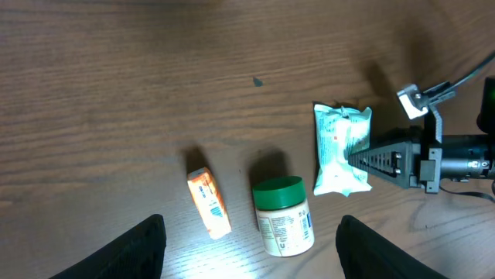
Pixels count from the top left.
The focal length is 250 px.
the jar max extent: 9.3 cm
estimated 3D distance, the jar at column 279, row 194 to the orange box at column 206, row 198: 8.3 cm
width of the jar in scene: 6.2 cm
